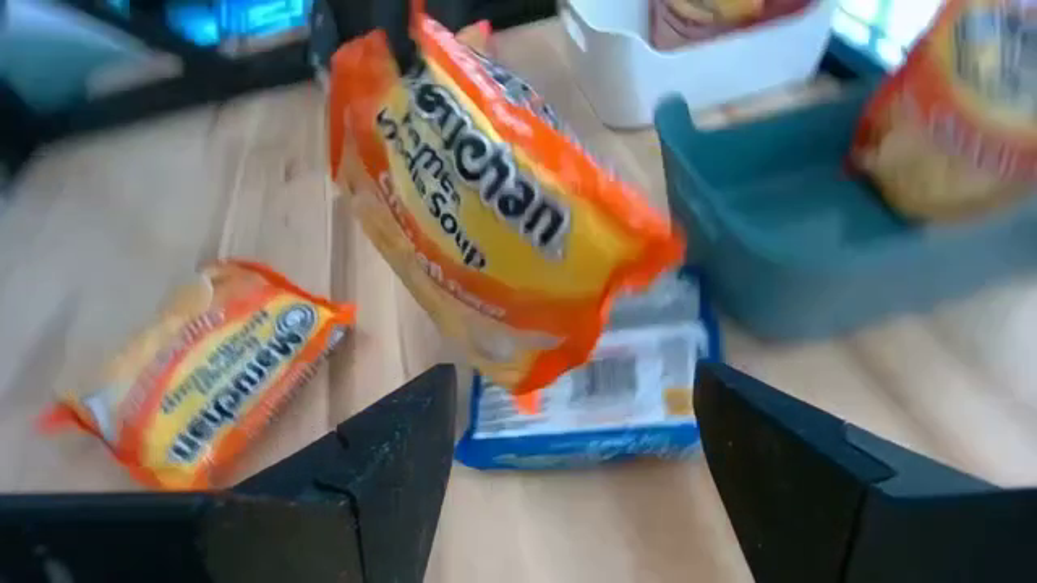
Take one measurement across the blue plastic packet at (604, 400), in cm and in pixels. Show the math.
True span ≈ 12.5 cm
Edge pixels: (472, 467), (719, 343)
Span in pixels = √((719 − 472)² + (467 − 343)²) = 276 px
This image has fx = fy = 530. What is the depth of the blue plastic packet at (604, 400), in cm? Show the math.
Distance from the camera = focal length × true span / span in pixels = 530 × 12.5 / 276 = 24.0 cm
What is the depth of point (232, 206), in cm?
42.9
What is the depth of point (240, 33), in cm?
67.0
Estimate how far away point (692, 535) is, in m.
0.218
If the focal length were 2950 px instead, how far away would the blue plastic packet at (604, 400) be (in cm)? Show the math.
Distance from the camera = focal length × true span / span in pixels = 2950 × 12.5 / 276 = 133.6 cm
